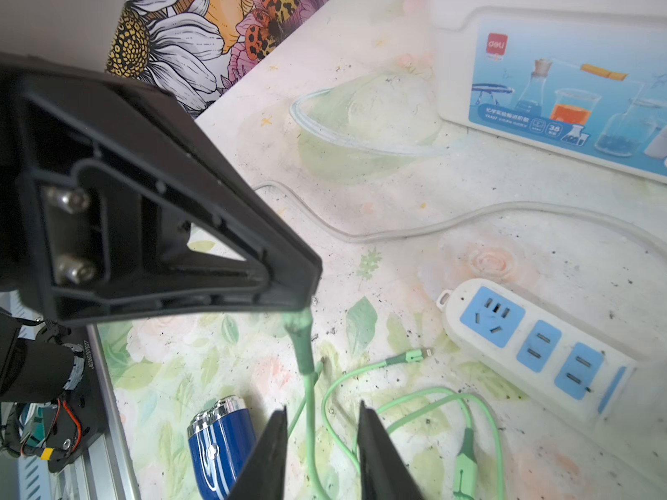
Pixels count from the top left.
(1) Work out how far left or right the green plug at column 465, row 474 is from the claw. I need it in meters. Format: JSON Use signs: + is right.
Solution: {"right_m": 0.103}
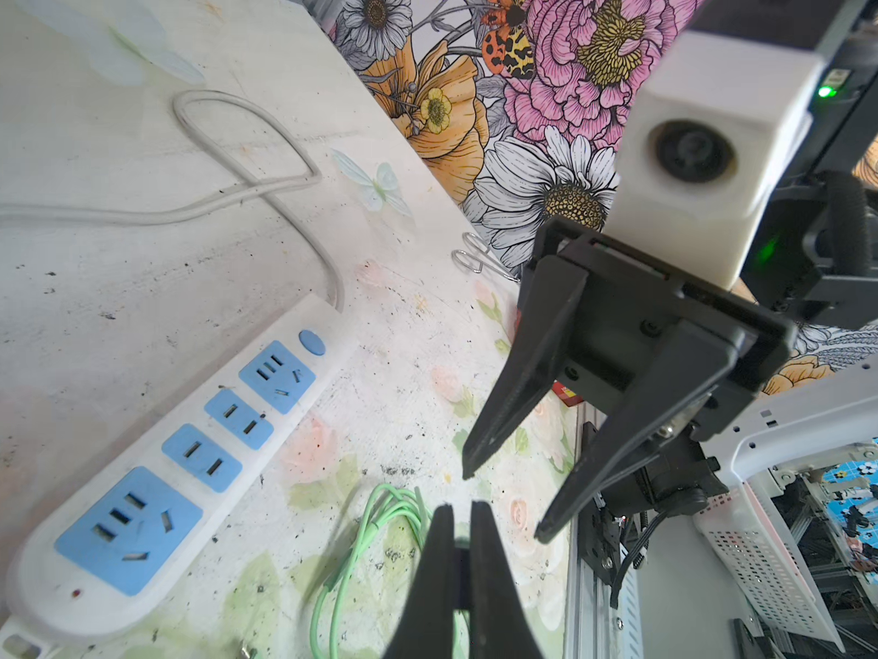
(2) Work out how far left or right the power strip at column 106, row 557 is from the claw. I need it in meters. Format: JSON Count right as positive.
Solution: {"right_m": -0.142}
